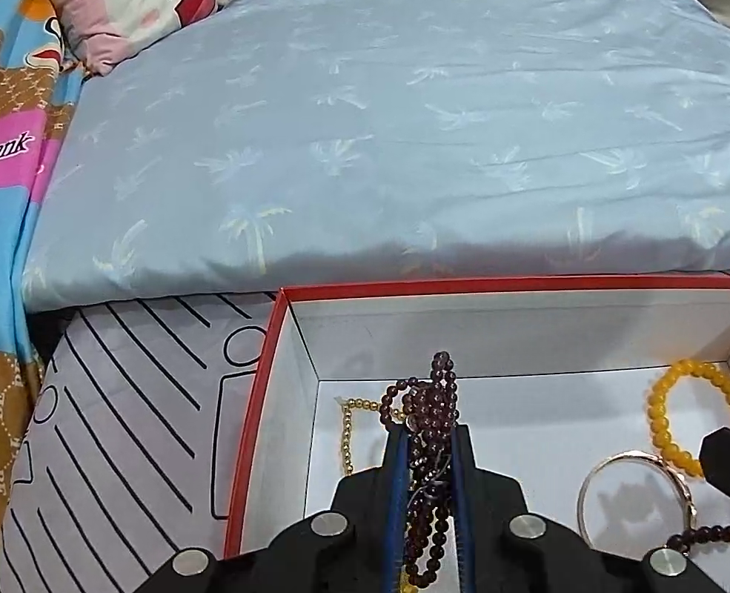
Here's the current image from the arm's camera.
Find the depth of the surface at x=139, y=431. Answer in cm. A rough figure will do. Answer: 21 cm.
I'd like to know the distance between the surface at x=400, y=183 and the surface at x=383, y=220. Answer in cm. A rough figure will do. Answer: 3 cm.
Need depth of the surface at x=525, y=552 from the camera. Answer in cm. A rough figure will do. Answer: 7 cm.
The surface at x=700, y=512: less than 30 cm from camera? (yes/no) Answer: Yes.
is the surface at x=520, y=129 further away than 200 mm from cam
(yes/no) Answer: Yes.
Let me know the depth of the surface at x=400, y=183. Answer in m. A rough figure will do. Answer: 0.26 m.
